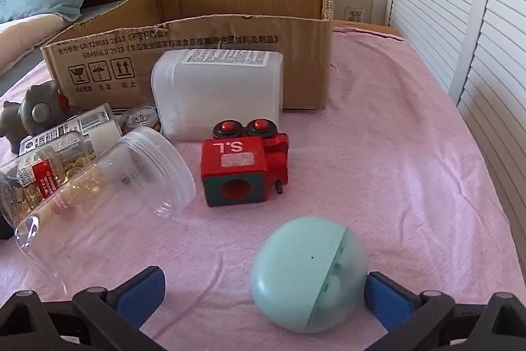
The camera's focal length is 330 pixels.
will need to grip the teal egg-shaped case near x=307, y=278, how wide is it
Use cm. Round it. 5
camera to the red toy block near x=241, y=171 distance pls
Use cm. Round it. 18
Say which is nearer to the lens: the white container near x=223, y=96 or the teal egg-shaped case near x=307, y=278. teal egg-shaped case
